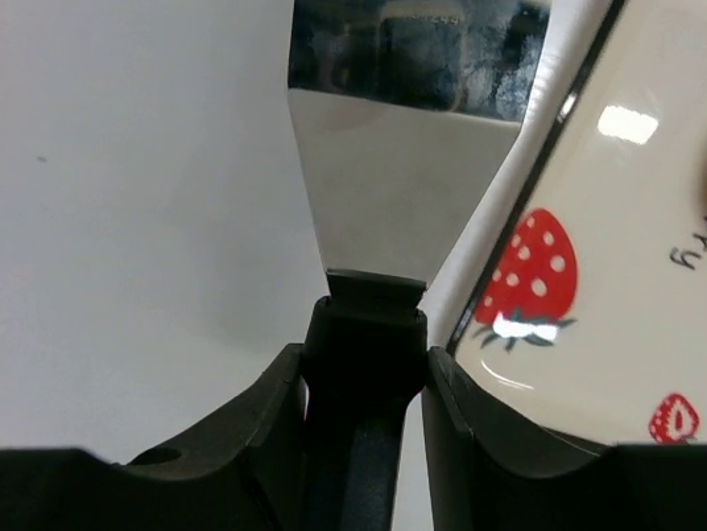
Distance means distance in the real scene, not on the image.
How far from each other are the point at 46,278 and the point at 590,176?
0.303 metres

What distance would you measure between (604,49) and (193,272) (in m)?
0.236

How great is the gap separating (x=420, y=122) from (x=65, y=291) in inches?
10.49

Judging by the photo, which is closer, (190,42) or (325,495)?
(325,495)

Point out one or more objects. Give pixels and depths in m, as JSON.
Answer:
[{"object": "spatula", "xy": [418, 164], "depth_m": 0.123}, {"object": "tray", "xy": [629, 283], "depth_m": 0.274}]

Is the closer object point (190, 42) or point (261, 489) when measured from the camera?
point (261, 489)

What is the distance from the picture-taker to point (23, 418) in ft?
1.153

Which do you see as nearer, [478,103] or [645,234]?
[478,103]

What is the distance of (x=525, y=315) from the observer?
0.287m

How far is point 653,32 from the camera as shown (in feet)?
0.735

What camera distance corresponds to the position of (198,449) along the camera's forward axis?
7.6cm

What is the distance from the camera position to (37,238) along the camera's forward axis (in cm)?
29.4

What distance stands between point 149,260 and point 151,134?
0.071 meters

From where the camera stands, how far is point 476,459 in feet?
0.239

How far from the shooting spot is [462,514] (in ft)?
0.270

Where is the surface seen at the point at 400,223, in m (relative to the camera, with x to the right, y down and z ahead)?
(0.012, -0.010, 0.129)

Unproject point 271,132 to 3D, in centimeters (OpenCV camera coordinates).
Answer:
(-4.0, -6.5, 25.9)

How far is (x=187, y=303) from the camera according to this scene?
303 millimetres
